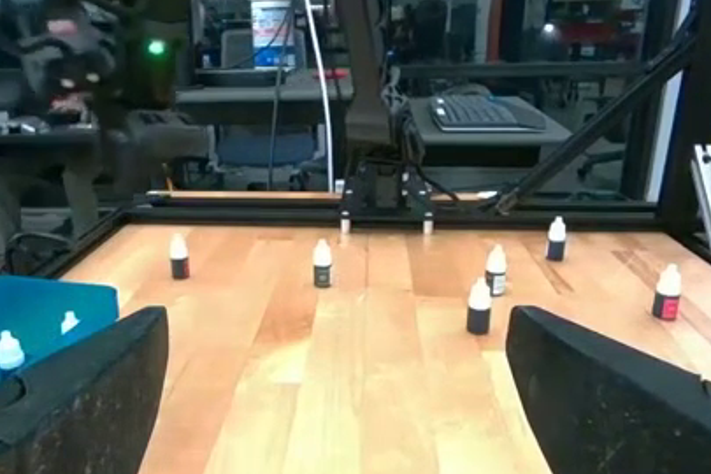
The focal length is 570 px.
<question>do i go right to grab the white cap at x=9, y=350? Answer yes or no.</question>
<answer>no</answer>
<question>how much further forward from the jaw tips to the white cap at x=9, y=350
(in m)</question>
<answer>0.259</answer>
